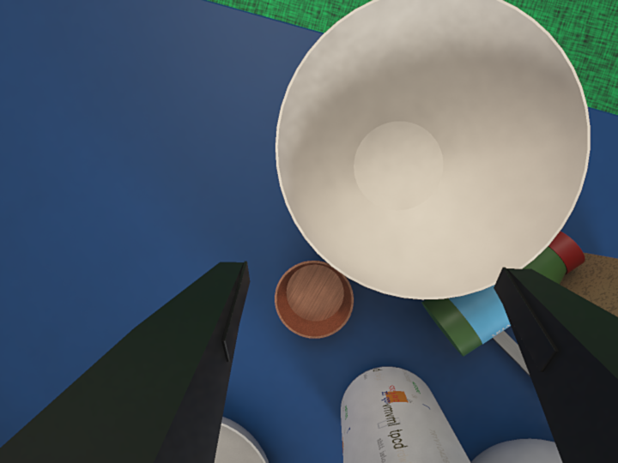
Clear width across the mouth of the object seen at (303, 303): 54 mm
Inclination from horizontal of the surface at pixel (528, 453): 79 degrees
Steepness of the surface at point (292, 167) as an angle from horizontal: 70 degrees
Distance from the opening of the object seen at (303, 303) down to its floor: 20 mm
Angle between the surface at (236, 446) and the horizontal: 0 degrees
